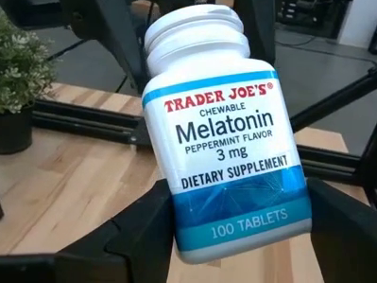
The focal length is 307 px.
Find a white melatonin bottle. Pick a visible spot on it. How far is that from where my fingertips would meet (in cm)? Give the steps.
Where the fingertips would meet: pixel (237, 196), depth ≈ 11.0 cm
White melatonin bottle: pixel (220, 135), depth ≈ 9.7 cm
Ahead = object depth − fingertip depth = 9.7 − 11.0 = -1.3 cm
Right of the fingertips ≈ -0.6 cm
Down from the fingertips ≈ -2.1 cm
Total distance = √(ahead² + right² + down²) = √((-1.3)² + (-0.6)² + (-2.1)²) = 2.5 cm
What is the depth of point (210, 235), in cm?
9.2
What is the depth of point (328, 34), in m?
4.331
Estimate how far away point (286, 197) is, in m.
0.096
